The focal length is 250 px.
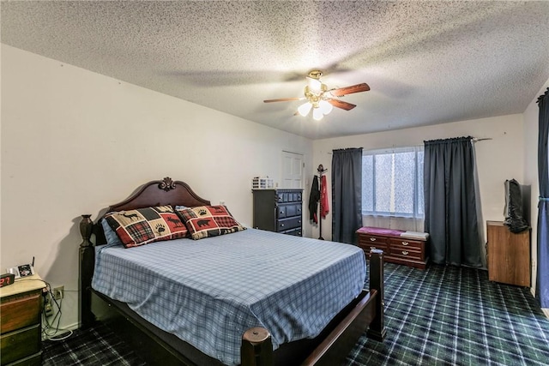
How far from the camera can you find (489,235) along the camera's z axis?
3424 mm

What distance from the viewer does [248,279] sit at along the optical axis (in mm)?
1451

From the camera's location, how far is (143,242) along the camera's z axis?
230 centimetres

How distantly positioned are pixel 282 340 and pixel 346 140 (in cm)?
472

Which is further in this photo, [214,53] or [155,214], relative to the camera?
[155,214]

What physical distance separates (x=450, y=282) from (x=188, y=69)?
4.17 m

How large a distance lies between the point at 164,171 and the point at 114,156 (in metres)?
0.55

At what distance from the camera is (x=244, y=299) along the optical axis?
121cm

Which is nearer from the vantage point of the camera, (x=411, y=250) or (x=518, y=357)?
(x=518, y=357)

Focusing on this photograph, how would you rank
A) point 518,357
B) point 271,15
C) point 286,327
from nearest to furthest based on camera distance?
point 286,327
point 271,15
point 518,357

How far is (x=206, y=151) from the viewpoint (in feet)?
11.5

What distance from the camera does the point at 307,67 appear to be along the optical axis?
2.29 meters

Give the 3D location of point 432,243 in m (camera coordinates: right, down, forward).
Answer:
(2.69, 1.04, 4.29)

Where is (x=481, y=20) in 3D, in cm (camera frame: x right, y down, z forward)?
(134, -106, 164)

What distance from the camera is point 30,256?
2.11m

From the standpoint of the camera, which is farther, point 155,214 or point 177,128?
point 177,128

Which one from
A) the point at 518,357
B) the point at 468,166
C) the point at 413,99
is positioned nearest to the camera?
the point at 518,357

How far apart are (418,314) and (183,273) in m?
2.39

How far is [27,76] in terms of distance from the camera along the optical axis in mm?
2104

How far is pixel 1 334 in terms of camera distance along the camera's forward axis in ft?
5.34

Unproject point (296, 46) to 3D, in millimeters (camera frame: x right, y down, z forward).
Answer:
(170, -1060, 1960)

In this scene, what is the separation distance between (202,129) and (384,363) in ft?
10.4

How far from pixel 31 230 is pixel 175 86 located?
6.15 ft
